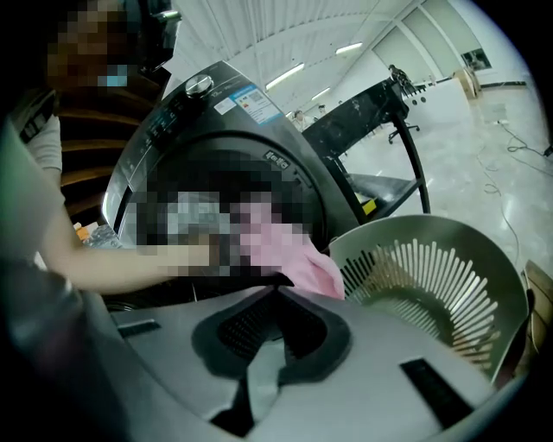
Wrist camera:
* **measured depth of the spot at (334, 115):** 35.6cm
* **the spot at (317, 178) z distance from camera:** 29.2cm
* **the spot at (348, 287) or the spot at (256, 101) in front:** the spot at (256, 101)
* **line length the spot at (200, 148) to the spot at (309, 204):** 27.6cm
